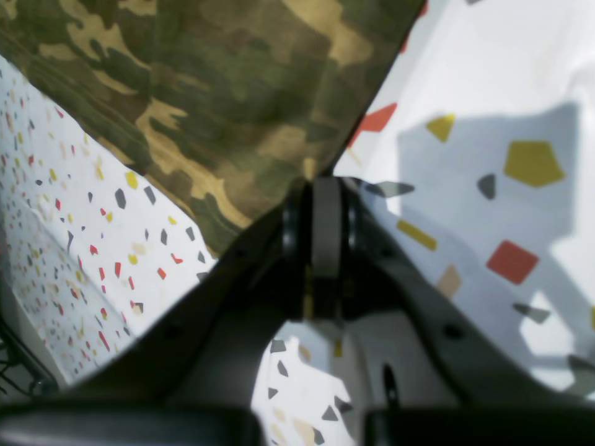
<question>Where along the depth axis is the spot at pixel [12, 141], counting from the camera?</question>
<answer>14.0 inches</answer>
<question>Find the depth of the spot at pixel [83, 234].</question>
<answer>11.3 inches</answer>
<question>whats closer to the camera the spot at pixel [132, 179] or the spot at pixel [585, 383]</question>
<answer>the spot at pixel [585, 383]</answer>
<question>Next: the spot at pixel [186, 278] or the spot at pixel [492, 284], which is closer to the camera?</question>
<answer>the spot at pixel [492, 284]</answer>
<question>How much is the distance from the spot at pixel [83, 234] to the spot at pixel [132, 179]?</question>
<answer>4.4 inches</answer>
